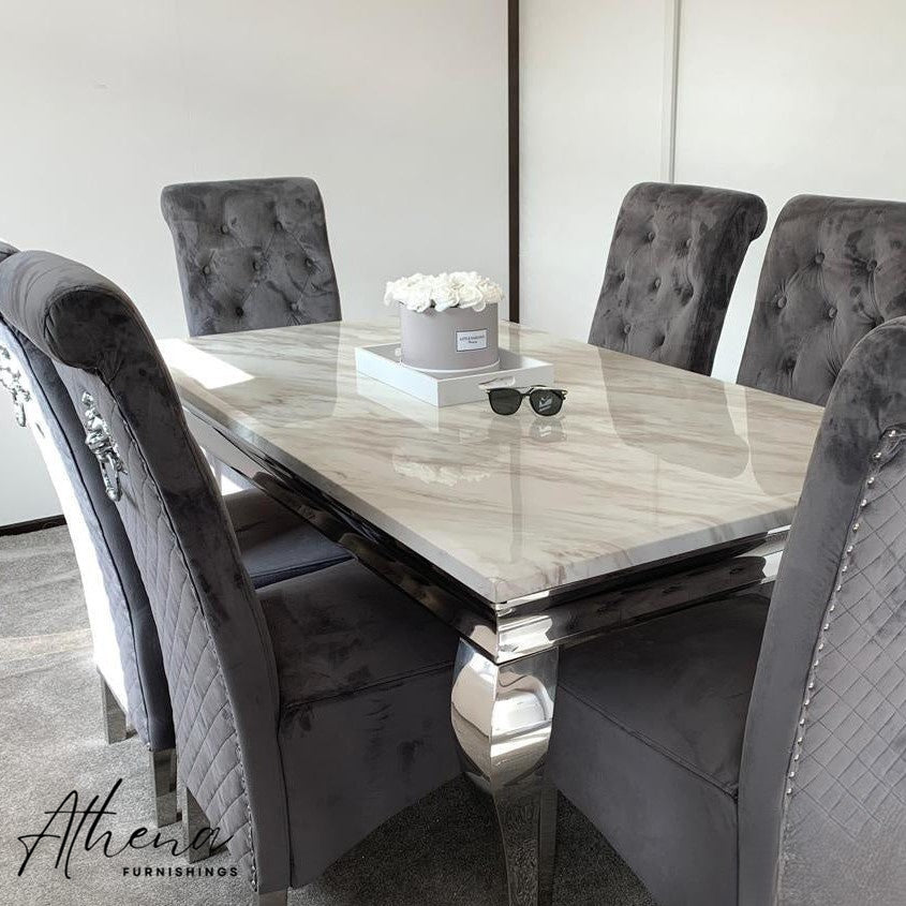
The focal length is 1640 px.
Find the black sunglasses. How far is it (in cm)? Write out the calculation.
Position in the image: (517, 396)
Endpoints: (488, 398), (563, 400)
Apparent size = sqrt((563 - 488)^2 + (400 - 398)^2) = 75 px
Real size ≈ 12.9 cm
Depth = focal length * real size / apparent size = 1640 * 12.9 / 75 = 282.1 cm
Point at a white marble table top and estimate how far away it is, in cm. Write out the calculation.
Position in the image: (520, 464)
Endpoints: (182, 395), (799, 491)
Apparent size = sqrt((799 - 182)^2 + (491 - 395)^2) = 624 px
Real size ≈ 101.3 cm
Depth = focal length * real size / apparent size = 1640 * 101.3 / 624 = 266.2 cm
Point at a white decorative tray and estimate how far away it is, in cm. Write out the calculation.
Position in the image: (448, 386)
Endpoints: (356, 369), (551, 380)
Apparent size = sqrt((551 - 356)^2 + (380 - 369)^2) = 195 px
Real size ≈ 36.1 cm
Depth = focal length * real size / apparent size = 1640 * 36.1 / 195 = 303.6 cm
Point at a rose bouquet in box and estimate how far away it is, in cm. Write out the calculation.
Position in the image: (447, 322)
Endpoints: (390, 281), (499, 358)
Apparent size = sqrt((499 - 390)^2 + (358 - 281)^2) = 133 px
Real size ≈ 24.3 cm
Depth = focal length * real size / apparent size = 1640 * 24.3 / 133 = 299.6 cm
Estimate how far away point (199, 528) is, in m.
2.240
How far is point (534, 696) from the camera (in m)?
2.294
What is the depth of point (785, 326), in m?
3.244
